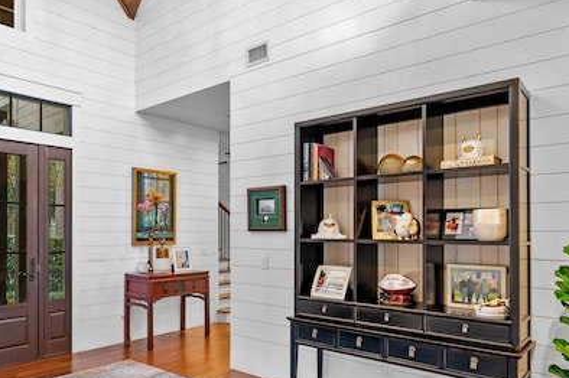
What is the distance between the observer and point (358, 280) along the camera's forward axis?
3.45 meters

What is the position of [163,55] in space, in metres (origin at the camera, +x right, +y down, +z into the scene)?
(-1.38, -1.50, 5.35)

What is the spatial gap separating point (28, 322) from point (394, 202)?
3755 millimetres

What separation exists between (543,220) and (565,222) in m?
0.11

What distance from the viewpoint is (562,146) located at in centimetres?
299

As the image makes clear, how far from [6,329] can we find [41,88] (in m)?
2.50

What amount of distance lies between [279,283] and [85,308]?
2.39m

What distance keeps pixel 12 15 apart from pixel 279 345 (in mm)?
4255

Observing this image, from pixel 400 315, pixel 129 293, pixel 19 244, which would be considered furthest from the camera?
pixel 129 293

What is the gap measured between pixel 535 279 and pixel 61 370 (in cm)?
400

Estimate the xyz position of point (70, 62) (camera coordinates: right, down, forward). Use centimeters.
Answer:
(-236, -138, 504)

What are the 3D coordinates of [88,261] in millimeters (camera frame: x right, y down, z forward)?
(-2211, 820, 5030)

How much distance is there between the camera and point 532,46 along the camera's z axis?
3149mm

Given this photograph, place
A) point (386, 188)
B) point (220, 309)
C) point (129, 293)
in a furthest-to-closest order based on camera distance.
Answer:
point (220, 309) > point (129, 293) > point (386, 188)

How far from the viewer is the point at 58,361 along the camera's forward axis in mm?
4459

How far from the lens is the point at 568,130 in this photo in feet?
9.78

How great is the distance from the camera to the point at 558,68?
3.05 metres

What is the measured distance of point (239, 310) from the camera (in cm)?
436

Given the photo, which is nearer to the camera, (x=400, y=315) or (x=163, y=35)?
(x=400, y=315)

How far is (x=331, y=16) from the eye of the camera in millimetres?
4003

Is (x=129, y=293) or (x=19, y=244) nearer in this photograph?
(x=19, y=244)

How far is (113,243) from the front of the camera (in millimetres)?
5304

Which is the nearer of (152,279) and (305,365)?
(305,365)
